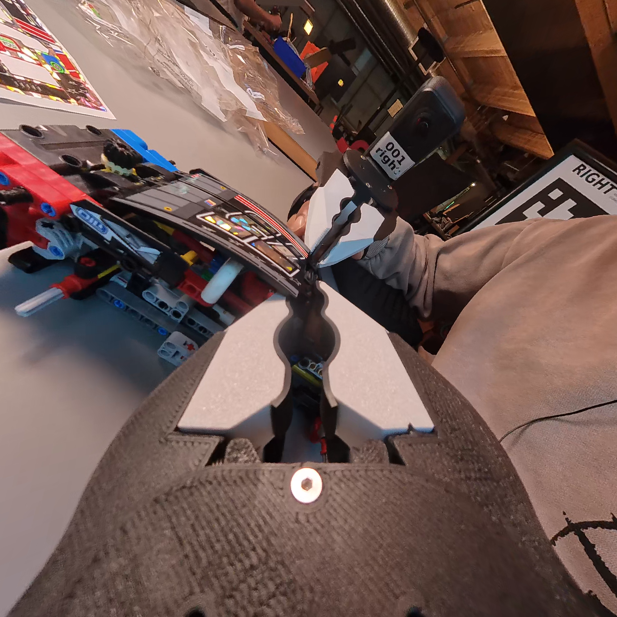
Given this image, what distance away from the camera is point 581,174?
58.2 centimetres

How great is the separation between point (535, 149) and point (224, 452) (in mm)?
6347

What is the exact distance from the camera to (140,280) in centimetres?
12.8

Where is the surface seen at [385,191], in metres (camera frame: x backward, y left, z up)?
(-0.260, -0.078, 0.118)

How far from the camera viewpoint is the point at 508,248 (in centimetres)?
37.7

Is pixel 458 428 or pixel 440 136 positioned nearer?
pixel 458 428

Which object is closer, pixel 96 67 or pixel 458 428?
pixel 458 428

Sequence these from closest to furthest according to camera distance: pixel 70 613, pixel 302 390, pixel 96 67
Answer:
1. pixel 70 613
2. pixel 302 390
3. pixel 96 67

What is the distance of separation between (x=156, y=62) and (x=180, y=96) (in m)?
0.06

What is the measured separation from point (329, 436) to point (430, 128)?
255 mm

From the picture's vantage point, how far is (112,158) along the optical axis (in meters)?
0.12

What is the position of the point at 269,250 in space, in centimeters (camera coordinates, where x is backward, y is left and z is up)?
(-12.5, 1.9, 2.8)

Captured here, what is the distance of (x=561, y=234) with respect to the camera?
1.071 ft

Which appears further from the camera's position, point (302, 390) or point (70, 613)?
point (302, 390)

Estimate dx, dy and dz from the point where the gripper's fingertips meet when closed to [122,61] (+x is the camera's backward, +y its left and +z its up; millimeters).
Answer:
(-156, 222, 281)

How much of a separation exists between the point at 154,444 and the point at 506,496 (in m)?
0.08

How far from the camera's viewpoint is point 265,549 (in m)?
0.04

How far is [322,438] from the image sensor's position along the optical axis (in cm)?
16.9

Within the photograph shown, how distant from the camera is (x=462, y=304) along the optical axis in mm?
429

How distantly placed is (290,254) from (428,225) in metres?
3.76

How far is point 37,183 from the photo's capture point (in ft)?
0.31

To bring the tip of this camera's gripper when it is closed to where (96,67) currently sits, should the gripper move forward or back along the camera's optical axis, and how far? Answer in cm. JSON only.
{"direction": "forward", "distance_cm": 11.1}

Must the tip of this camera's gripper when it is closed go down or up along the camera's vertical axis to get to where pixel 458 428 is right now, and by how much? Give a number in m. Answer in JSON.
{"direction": "down", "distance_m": 0.044}

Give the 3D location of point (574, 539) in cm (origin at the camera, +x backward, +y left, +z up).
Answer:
(-19.2, -19.7, -17.1)

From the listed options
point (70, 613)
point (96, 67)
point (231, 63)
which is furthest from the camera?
point (231, 63)

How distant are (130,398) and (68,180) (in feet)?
0.32

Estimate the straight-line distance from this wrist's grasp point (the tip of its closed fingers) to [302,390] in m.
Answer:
0.07
